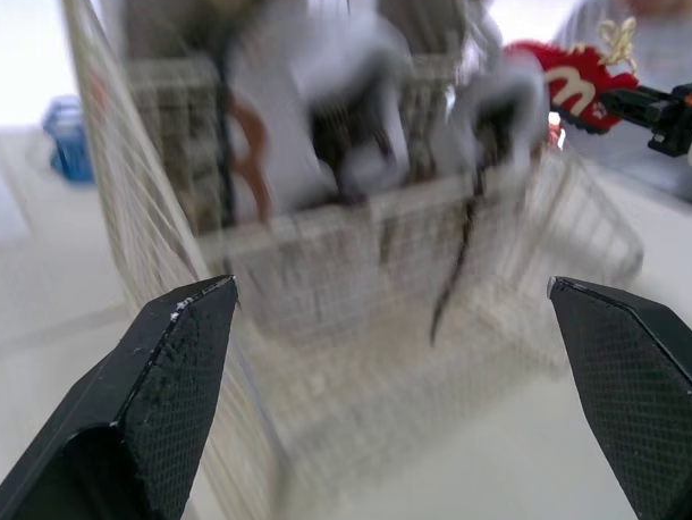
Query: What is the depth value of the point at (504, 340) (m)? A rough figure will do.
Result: 0.34 m.
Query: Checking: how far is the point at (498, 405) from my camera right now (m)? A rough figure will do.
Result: 0.29 m.
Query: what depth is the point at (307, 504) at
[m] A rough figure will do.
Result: 0.22 m.
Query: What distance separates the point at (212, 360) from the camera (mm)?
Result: 83 mm.
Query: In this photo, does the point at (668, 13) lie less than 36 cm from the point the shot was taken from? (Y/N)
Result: N.
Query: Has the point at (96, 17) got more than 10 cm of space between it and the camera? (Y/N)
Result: Y.
